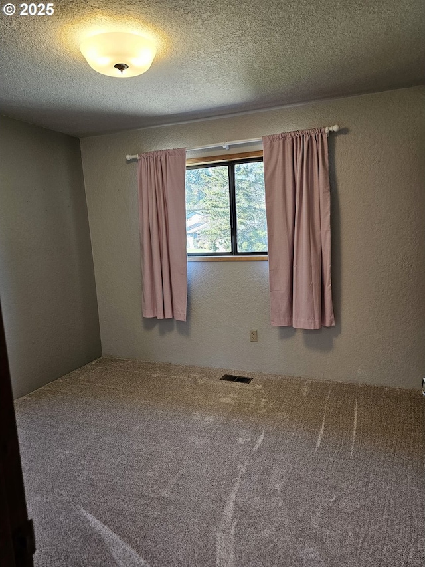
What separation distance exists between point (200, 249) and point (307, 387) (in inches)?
61.2

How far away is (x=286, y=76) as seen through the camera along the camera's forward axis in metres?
2.40

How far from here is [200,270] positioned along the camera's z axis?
3.46m

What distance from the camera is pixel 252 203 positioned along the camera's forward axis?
3.24 meters

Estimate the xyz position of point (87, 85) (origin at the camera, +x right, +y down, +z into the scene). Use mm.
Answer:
(-816, -1289, 2393)

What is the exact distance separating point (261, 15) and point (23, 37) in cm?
114

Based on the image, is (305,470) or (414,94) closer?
(305,470)

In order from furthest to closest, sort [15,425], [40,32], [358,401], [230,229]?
[230,229] → [358,401] → [40,32] → [15,425]

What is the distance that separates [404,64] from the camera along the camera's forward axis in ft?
7.41

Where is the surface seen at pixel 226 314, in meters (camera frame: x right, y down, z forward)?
(0.13, 0.29, 3.42)

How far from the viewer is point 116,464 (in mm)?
2107

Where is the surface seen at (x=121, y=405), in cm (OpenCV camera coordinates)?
(-70, 94, 282)

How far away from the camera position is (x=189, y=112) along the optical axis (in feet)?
10.0

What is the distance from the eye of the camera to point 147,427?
8.18ft

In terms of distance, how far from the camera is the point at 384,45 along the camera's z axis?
201 centimetres

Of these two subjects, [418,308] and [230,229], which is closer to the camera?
[418,308]

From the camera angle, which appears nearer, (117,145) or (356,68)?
(356,68)

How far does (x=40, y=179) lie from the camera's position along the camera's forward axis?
129 inches

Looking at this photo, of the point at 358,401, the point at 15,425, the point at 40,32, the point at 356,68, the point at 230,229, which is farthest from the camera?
the point at 230,229

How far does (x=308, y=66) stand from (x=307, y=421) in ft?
7.48

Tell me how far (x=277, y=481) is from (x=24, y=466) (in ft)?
4.70

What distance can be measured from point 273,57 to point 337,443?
2303 millimetres

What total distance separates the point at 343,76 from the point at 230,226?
143cm
